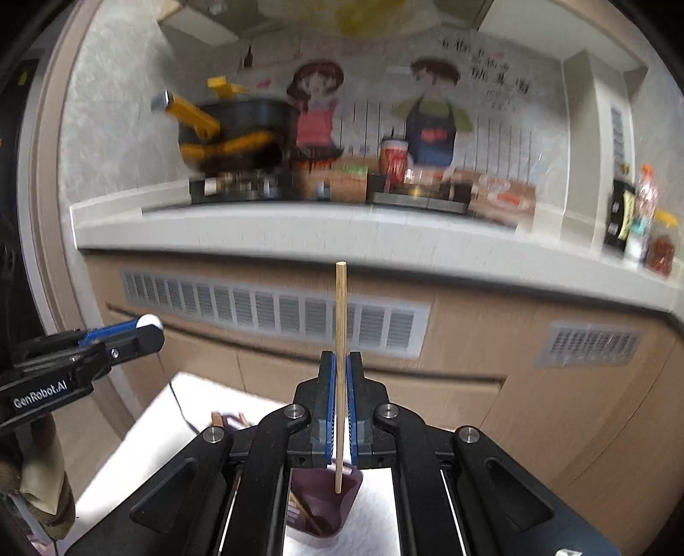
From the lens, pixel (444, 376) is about 0.364 metres away.
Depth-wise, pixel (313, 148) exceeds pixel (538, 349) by 0.477 metres.
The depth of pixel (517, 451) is 0.396 metres.
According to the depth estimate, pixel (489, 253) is 0.250 metres from the camera.
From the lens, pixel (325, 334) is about 0.361 metres away.
